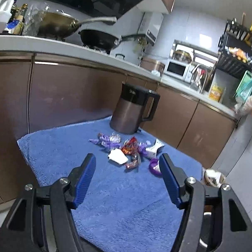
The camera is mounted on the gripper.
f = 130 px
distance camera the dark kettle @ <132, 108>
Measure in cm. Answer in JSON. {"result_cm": 60.5}
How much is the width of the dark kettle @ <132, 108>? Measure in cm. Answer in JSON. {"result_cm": 20.1}
